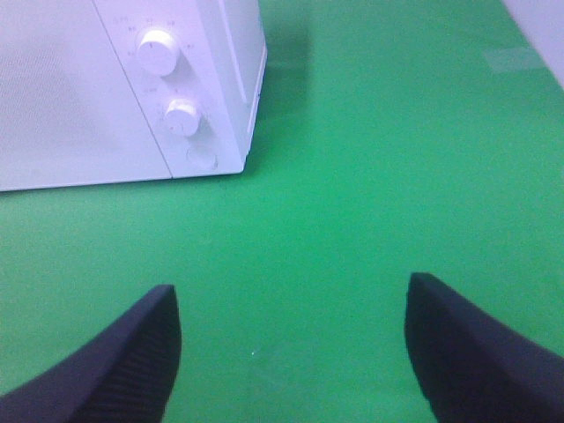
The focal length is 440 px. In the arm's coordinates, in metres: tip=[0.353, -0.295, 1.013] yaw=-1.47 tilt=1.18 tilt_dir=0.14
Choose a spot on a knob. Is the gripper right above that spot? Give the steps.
Knob: pixel (157, 48)
Where the gripper would land: below the image
Error right in the image: about -0.119 m
Error up in the image: about 0.331 m
Image right, in the arm's axes = (cos(yaw), sin(yaw)) = (cos(-1.47), sin(-1.47)) = (0.101, -0.995)
Image up, in the arm's axes = (-sin(yaw), cos(yaw)) = (0.995, 0.101)
Move = error right * image right + error up * image up = -0.119 * (0.101, -0.995) + 0.331 * (0.995, 0.101) = (0.317, 0.152) m
Target = tip + move = (0.353, -0.295) + (0.317, 0.152) = (0.670, -0.143) m
Distance to move = sqrt(0.317^2 + 0.152^2) = 0.352 m
Lined up (within 0.02 m)? 0.352 >= 0.02, so no
